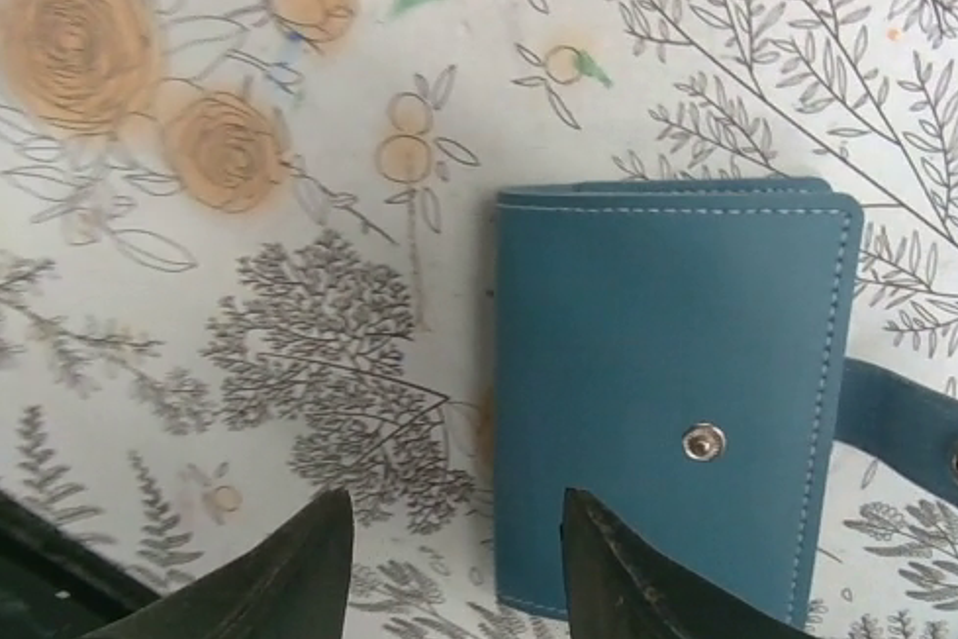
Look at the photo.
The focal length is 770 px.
Operator: How far to go forward till I'm level with the card holder seen at 672,312? Give it in centimetres.
Robot: 3.5 centimetres
Operator: What's the distance between the gripper's fingertips and the metal snap seen at 704,443? Give it in centimetres.
Robot: 5.6 centimetres
Operator: How far laterally do the gripper fingers have to travel to be aligned with the card holder seen at 672,312? Give it in centimetres.
Robot: 4.4 centimetres right
